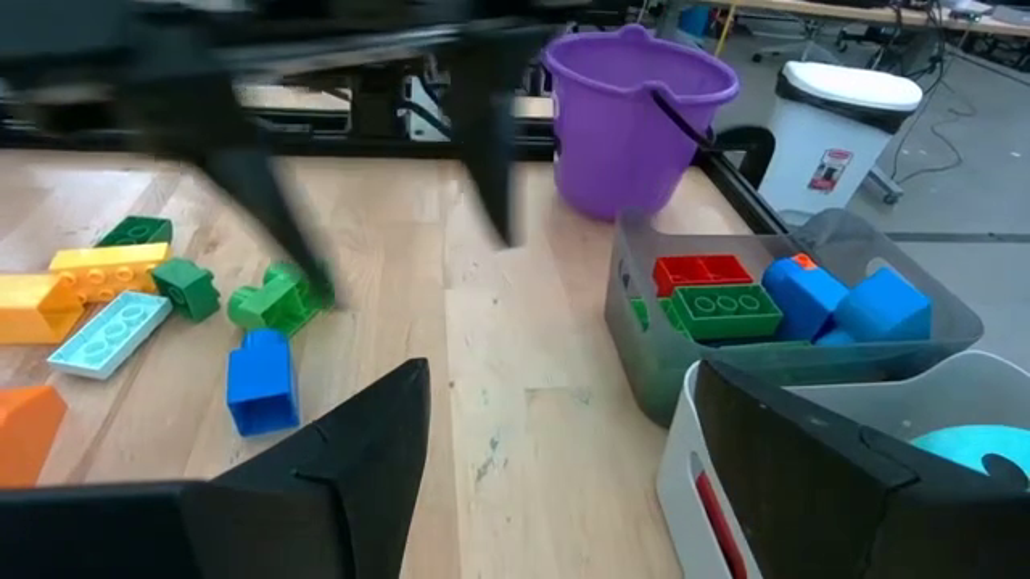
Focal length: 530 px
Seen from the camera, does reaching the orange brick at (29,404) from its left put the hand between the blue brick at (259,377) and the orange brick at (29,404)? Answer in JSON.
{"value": "no"}
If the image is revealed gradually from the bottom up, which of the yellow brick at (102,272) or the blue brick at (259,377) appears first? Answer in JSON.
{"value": "the blue brick"}
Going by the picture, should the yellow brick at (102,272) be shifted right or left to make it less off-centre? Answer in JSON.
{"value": "right"}
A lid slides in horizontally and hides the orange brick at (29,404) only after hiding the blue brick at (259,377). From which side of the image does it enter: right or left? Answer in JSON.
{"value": "right"}
